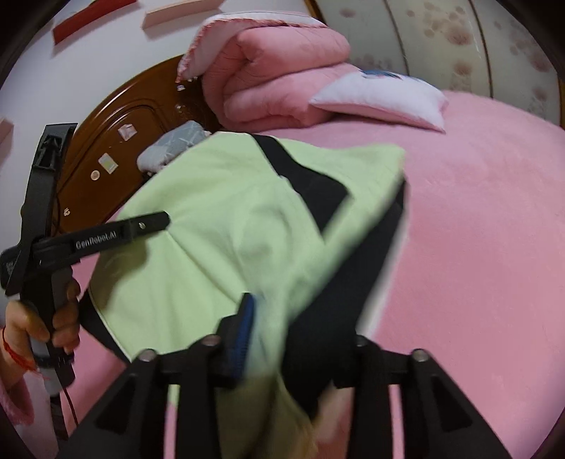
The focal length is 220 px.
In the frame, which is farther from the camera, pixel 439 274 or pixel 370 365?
pixel 439 274

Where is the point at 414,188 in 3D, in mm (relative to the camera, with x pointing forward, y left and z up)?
(292, -208, 87)

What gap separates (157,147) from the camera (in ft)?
2.085

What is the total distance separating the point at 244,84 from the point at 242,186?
0.719 metres

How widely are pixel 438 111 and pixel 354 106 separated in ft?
0.894

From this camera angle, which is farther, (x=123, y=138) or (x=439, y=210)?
(x=123, y=138)

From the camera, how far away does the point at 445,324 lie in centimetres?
15.6

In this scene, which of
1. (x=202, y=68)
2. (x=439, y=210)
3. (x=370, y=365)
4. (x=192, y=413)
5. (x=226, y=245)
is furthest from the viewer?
(x=202, y=68)

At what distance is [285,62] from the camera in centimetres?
56.0

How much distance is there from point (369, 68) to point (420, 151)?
1.661 m

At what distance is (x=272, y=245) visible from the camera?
153mm

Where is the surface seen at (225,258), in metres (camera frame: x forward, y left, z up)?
(0.166, 0.045, -0.012)

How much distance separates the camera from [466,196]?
240 millimetres

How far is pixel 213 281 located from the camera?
0.163 meters

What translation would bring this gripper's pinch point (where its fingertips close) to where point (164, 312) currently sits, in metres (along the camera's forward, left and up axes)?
(0.025, 0.099, -0.021)

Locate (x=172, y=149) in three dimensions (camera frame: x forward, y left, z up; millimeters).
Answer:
(615, 373, 315)

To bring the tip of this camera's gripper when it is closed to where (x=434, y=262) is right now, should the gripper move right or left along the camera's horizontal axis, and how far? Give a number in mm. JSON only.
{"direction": "right", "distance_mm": 171}

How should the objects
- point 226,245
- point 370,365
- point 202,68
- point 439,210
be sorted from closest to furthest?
point 370,365 → point 226,245 → point 439,210 → point 202,68

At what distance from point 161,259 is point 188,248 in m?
0.031

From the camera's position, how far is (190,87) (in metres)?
0.738

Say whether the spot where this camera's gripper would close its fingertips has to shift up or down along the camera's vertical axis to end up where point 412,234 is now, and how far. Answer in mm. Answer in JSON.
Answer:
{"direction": "up", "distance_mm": 47}

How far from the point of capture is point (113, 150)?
24.66 inches

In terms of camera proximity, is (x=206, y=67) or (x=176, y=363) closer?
(x=176, y=363)

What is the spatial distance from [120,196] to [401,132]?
1030 millimetres

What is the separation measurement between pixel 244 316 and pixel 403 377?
8.0 centimetres

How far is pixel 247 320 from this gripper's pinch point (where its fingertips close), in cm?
3.2

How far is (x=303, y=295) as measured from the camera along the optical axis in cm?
12.4
